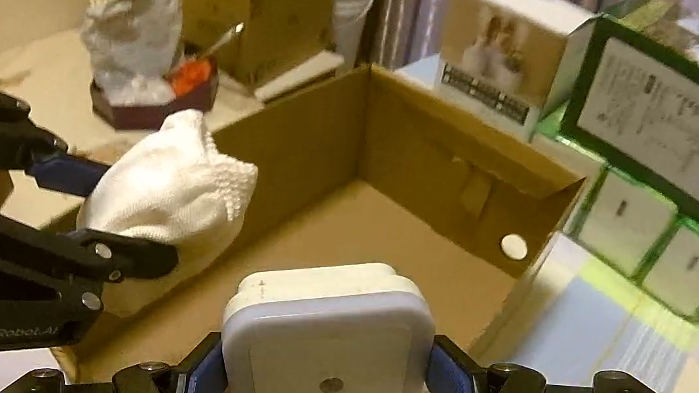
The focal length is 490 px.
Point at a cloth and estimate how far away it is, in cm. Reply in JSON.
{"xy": [172, 193], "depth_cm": 19.5}
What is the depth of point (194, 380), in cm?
10.2
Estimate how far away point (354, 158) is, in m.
0.494
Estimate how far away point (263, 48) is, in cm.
122.3
